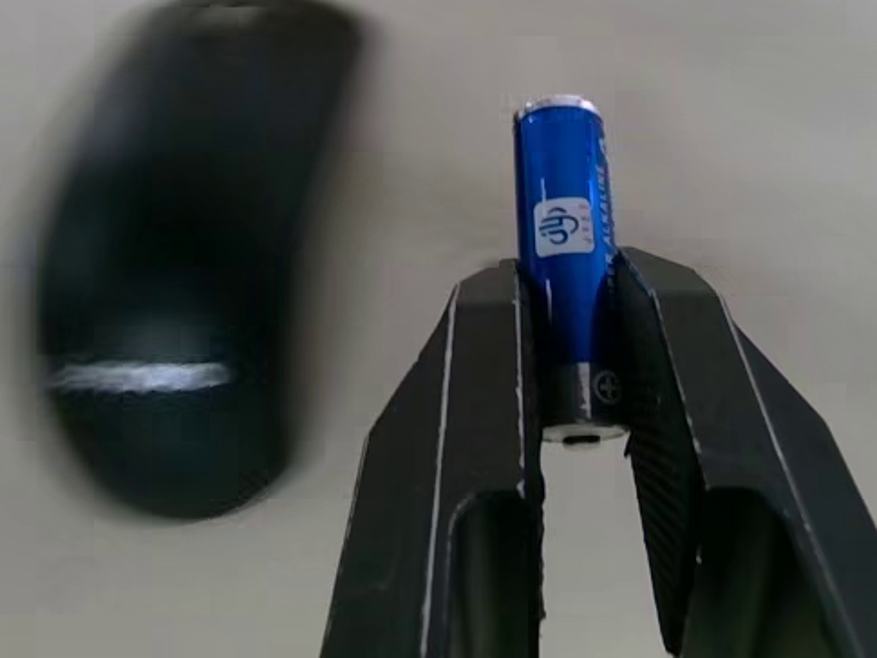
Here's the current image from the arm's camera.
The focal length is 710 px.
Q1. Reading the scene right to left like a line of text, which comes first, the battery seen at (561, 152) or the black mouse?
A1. the battery

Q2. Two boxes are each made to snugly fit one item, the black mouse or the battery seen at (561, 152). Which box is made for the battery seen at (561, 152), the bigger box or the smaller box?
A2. the smaller box

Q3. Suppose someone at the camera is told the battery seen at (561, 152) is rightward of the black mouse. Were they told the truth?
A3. yes

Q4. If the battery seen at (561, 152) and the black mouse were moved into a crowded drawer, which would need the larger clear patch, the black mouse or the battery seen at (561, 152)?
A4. the black mouse

